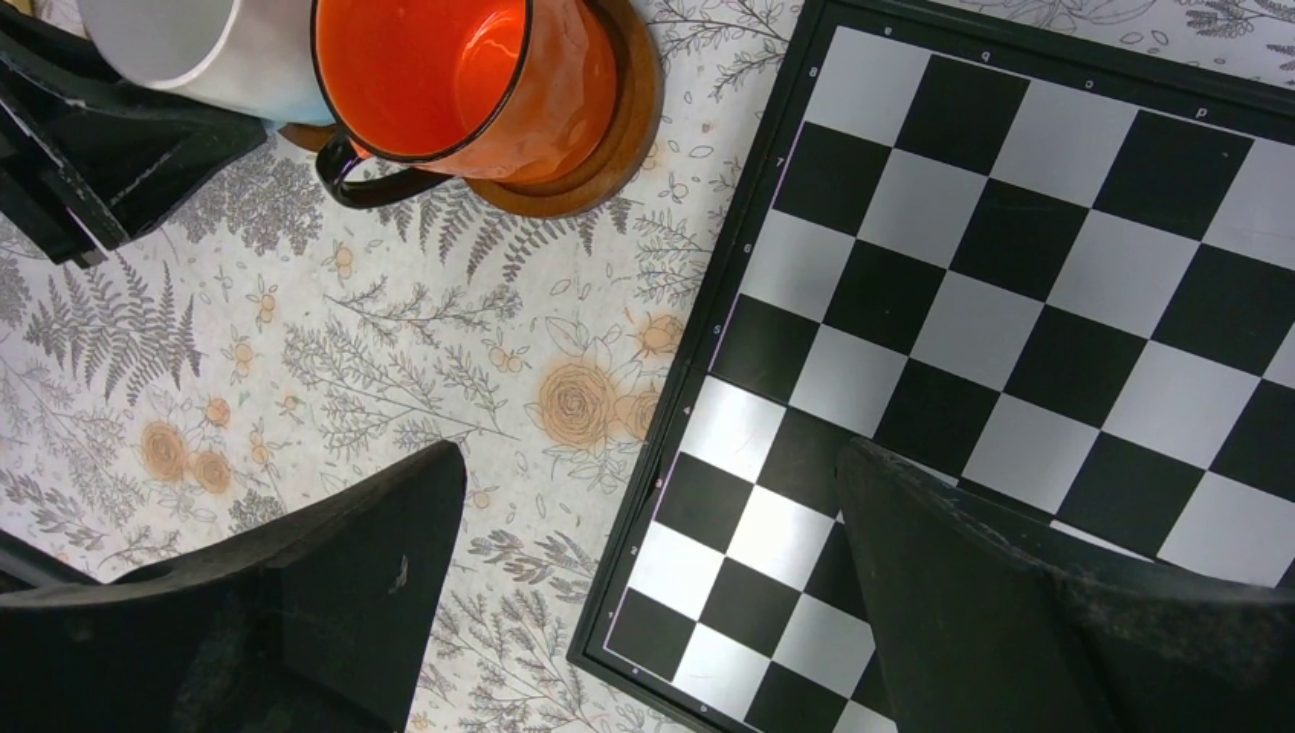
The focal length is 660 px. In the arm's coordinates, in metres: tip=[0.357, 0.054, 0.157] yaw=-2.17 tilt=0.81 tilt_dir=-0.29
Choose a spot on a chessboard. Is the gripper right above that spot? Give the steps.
Chessboard: at (996, 301)
Where the gripper would land: (751, 384)
Error right in the picture ≈ 0.091 m
Error up in the picture ≈ 0.034 m
Picture right, in the arm's axes = (cos(yaw), sin(yaw)) = (cos(-2.17), sin(-2.17)) = (-0.564, -0.826)
Picture up, in the arm's axes = (-sin(yaw), cos(yaw)) = (0.826, -0.564)
Move = error right · picture right + error up · picture up = 0.091 · (-0.564, -0.826) + 0.034 · (0.826, -0.564) = (-0.023, -0.094) m
New position = tip + move = (0.357, 0.054) + (-0.023, -0.094) = (0.334, -0.040) m
Length of the move = √((-0.023)² + (-0.094)²) = 0.097 m
Lined up (within 0.02 m)? 0.097 ≥ 0.02, so no
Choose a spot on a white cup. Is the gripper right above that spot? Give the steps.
White cup: at (217, 52)
Where the gripper would land: (751, 384)
Error right in the picture ≈ -0.187 m
Error up in the picture ≈ 0.128 m
Picture right, in the arm's axes = (cos(yaw), sin(yaw)) = (cos(-2.17), sin(-2.17)) = (-0.564, -0.826)
Picture up, in the arm's axes = (-sin(yaw), cos(yaw)) = (0.826, -0.564)
Move = error right · picture right + error up · picture up = -0.187 · (-0.564, -0.826) + 0.128 · (0.826, -0.564) = (0.211, 0.082) m
New position = tip + move = (0.357, 0.054) + (0.211, 0.082) = (0.568, 0.136) m
Length of the move = √(0.211² + 0.082²) = 0.226 m
Lined up (within 0.02 m)? 0.226 ≥ 0.02, so no
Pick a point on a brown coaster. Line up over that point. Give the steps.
Brown coaster: at (555, 199)
Where the gripper would land: (751, 384)
Error right in the picture ≈ -0.092 m
Error up in the picture ≈ 0.081 m
Picture right, in the arm's axes = (cos(yaw), sin(yaw)) = (cos(-2.17), sin(-2.17)) = (-0.564, -0.826)
Picture up, in the arm's axes = (-sin(yaw), cos(yaw)) = (0.826, -0.564)
Move = error right · picture right + error up · picture up = -0.092 · (-0.564, -0.826) + 0.081 · (0.826, -0.564) = (0.119, 0.030) m
New position = tip + move = (0.357, 0.054) + (0.119, 0.030) = (0.476, 0.084) m
Length of the move = √(0.119² + 0.030²) = 0.123 m
Already lined up (within 0.02 m)? 0.123 ≥ 0.02, so no
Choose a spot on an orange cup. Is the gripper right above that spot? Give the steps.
Orange cup: at (469, 83)
Where the gripper would land: (751, 384)
Error right in the picture ≈ -0.130 m
Error up in the picture ≈ 0.133 m
Picture right, in the arm's axes = (cos(yaw), sin(yaw)) = (cos(-2.17), sin(-2.17)) = (-0.564, -0.826)
Picture up, in the arm's axes = (-sin(yaw), cos(yaw)) = (0.826, -0.564)
Move = error right · picture right + error up · picture up = -0.130 · (-0.564, -0.826) + 0.133 · (0.826, -0.564) = (0.183, 0.032) m
New position = tip + move = (0.357, 0.054) + (0.183, 0.032) = (0.540, 0.086) m
Length of the move = √(0.183² + 0.032²) = 0.186 m
Lined up (within 0.02 m)? 0.186 ≥ 0.02, so no
